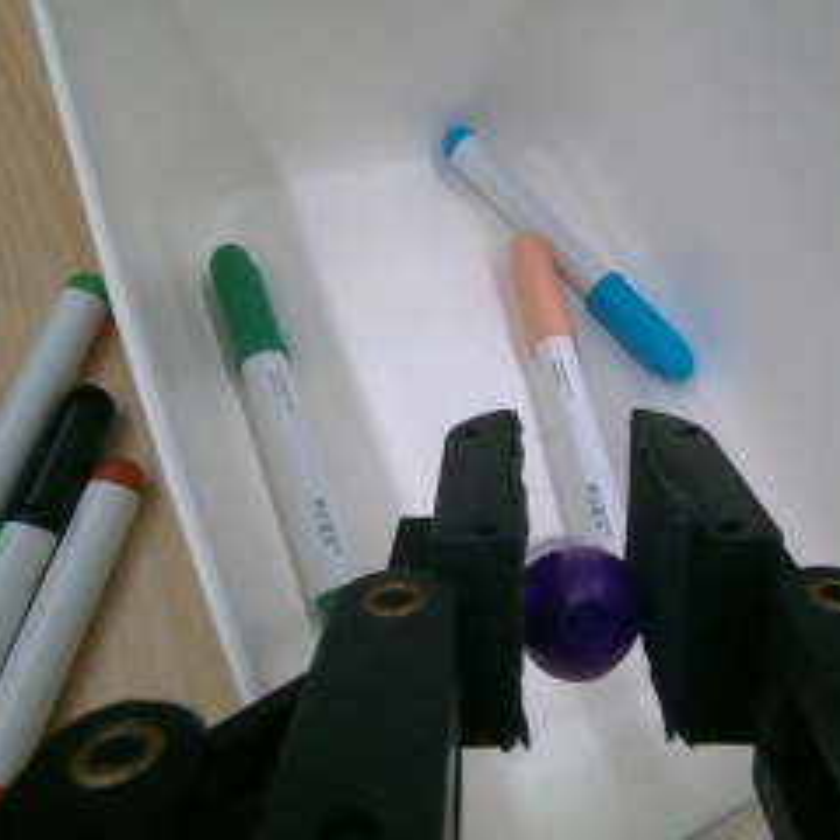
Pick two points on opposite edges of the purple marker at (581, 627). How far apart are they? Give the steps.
Real size ≈ 1.6 cm
Endpoints: (581, 544), (581, 680)
Apparent size = 680 - 544 = 136 px
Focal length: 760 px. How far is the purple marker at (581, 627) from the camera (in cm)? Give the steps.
Distance = focal length · real size / apparent size = 760 · 1.6 / 136 = 8.9 cm
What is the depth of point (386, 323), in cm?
27.1
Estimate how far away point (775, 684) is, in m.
0.074
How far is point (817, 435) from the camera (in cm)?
24.3
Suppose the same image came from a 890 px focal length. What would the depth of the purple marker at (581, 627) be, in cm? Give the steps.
Distance = focal length · real size / apparent size = 890 · 1.6 / 136 = 10.5 cm
